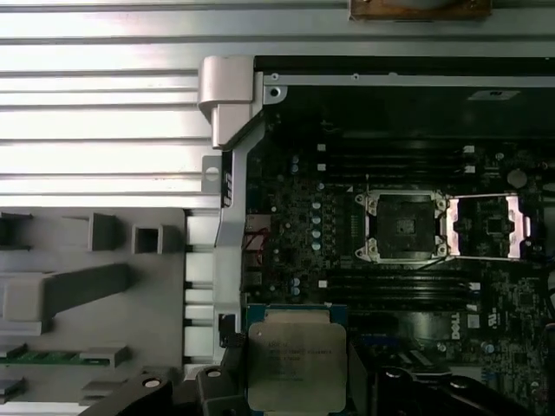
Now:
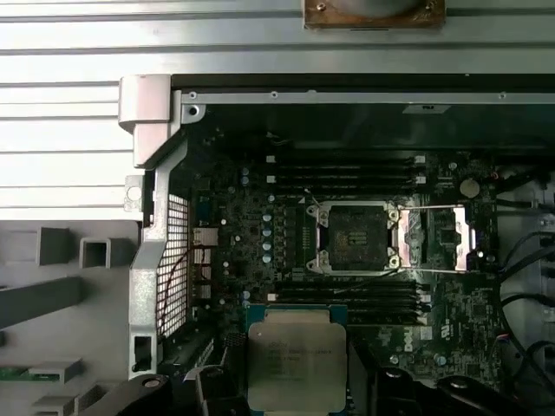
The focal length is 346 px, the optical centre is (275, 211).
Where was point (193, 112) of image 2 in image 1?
[275, 93]
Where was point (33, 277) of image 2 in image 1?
[82, 263]
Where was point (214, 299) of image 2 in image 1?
[265, 286]
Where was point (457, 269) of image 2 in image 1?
[510, 257]
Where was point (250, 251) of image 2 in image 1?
[298, 239]
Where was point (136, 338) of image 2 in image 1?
[220, 316]
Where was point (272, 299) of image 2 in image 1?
[323, 286]
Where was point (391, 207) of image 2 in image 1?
[439, 196]
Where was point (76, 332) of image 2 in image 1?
[123, 318]
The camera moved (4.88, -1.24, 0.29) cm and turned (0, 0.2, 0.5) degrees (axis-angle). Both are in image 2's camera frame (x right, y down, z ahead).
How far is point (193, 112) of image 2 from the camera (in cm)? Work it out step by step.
In image 1: (275, 93)
Lens distortion: small
Corrected for the turn = (275, 93) rotated by (0, -0.2, -0.5) degrees = (273, 93)
Disparity in x = 273 - 193 = 80 px
Pixels from centre = 273 - 275 = -2 px
Depth = (focal length * move right - pixels from centre * move ahead) / disparity = (346 * 4.88 - (-2) * 0.29) / 80 = (1688.48 - (-0.58)) / 80 = 1689.06 / 80 = 21.1 cm
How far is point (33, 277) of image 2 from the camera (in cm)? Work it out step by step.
In image 1: (82, 263)
Lens distortion: small
Corrected for the turn = (82, 263) rotated by (0, -0.2, -0.5) degrees = (81, 265)
Disparity in x = 81 - 33 = 48 px
Pixels from centre = 81 - 275 = -194 px
Depth = (focal length * move right - pixels from centre * move ahead) / disparity = (346 * 4.88 - (-194) * 0.29) / 48 = (1688.48 - (-56.26)) / 48 = 1744.74 / 48 = 36.3 cm
